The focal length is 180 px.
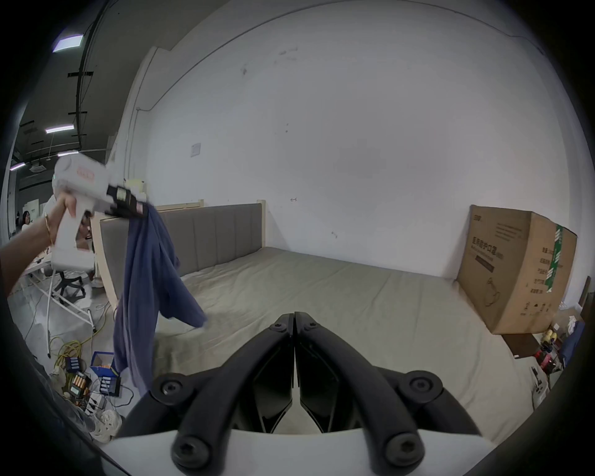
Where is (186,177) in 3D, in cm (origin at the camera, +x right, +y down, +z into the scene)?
(-140.7, -77.4, 186.5)

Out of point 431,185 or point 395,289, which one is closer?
point 395,289

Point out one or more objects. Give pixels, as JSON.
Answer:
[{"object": "shirt", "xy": [147, 282]}, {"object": "large cardboard box", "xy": [514, 270]}]

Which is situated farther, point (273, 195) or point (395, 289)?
point (273, 195)

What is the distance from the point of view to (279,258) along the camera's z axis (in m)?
1.165

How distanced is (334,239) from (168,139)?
2.904m

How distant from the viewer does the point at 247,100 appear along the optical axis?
129.1 cm

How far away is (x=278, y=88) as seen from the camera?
3.741 ft

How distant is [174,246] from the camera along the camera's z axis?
74.8 cm

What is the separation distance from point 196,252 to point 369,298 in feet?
2.989

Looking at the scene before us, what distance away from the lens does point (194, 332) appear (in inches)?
17.52

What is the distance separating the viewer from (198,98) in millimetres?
1582

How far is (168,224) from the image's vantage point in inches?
27.67

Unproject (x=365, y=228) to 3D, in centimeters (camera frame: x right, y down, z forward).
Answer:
(44.3, -6.3, 109.4)

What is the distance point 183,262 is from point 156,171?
8.992 ft

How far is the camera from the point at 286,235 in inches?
54.13

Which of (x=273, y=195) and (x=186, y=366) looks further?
(x=273, y=195)

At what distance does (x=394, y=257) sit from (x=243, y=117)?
5.628ft
